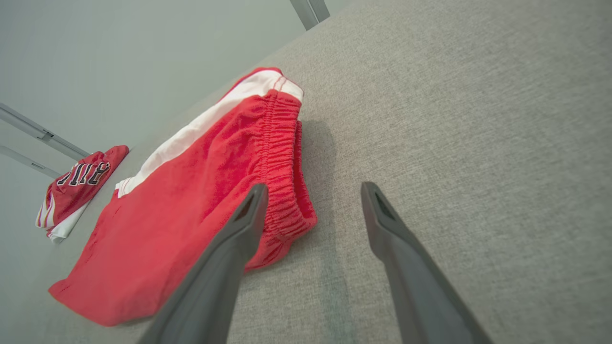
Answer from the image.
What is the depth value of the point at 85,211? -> Estimated at 0.411 metres.
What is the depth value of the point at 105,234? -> Estimated at 0.262 metres.
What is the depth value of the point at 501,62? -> Estimated at 0.140 metres.
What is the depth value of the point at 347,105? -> Estimated at 0.187 metres.
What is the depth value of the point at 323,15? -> Estimated at 0.612 metres.
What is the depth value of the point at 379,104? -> Estimated at 0.171 metres.
